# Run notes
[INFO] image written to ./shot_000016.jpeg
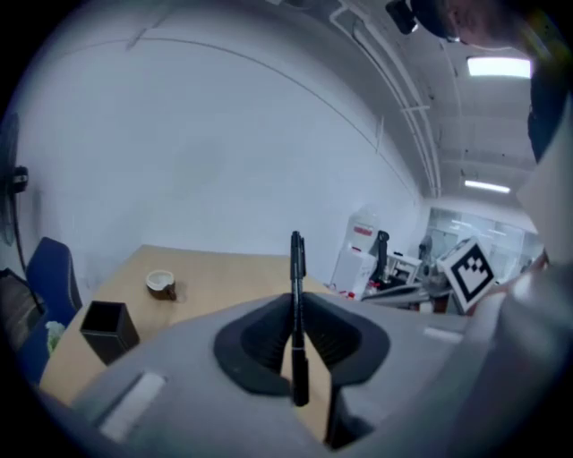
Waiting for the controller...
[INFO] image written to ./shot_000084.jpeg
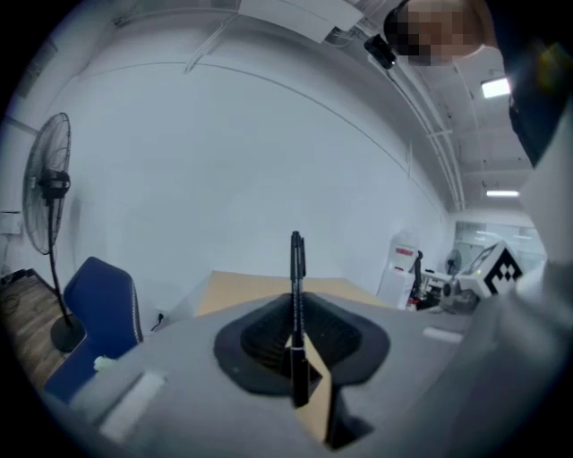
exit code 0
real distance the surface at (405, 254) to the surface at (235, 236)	163.0 centimeters
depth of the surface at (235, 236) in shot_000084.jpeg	73.8 centimeters
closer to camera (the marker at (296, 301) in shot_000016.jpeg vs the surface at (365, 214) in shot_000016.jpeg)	The marker at (296, 301) in shot_000016.jpeg
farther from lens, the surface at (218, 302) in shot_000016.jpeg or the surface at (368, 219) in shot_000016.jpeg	The surface at (368, 219) in shot_000016.jpeg
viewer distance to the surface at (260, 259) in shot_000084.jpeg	80.0 centimeters
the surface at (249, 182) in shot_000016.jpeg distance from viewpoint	81.8 centimeters
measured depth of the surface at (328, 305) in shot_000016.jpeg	7.8 centimeters
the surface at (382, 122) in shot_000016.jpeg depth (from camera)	137.6 centimeters
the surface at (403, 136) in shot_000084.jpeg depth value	149.2 centimeters
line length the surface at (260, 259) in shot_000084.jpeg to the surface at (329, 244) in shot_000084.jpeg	52.5 centimeters
